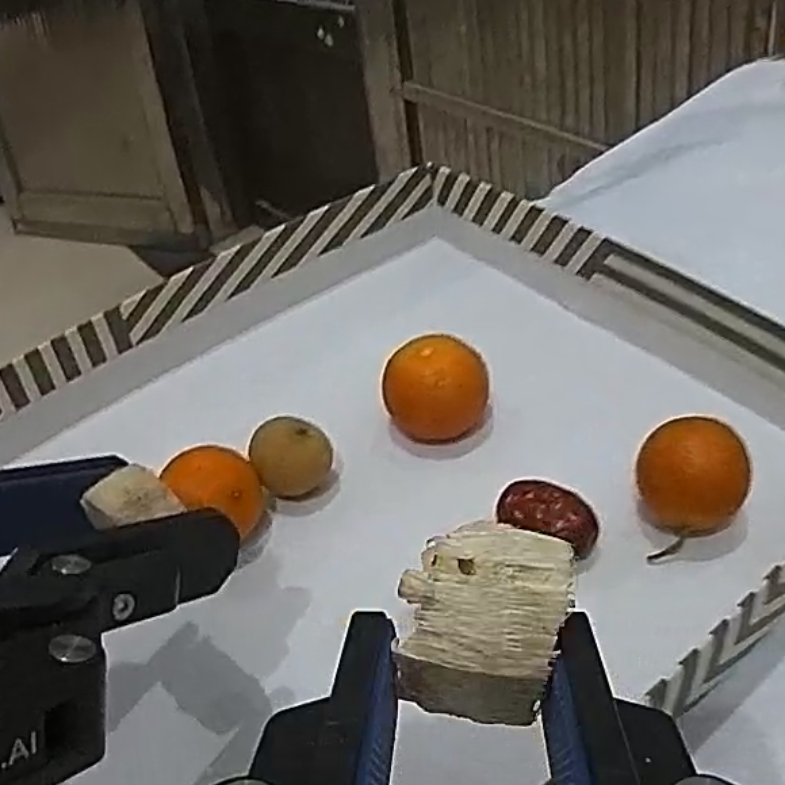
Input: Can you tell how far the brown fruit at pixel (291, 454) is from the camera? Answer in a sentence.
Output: The depth of the brown fruit at pixel (291, 454) is 24.1 cm.
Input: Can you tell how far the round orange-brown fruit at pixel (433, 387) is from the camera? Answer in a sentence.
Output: The depth of the round orange-brown fruit at pixel (433, 387) is 25.3 cm.
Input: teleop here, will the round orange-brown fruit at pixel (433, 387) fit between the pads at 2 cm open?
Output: nope
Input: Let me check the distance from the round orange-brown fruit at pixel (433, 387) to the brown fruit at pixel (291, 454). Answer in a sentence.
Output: The round orange-brown fruit at pixel (433, 387) and the brown fruit at pixel (291, 454) sit about 4.7 cm from each other.
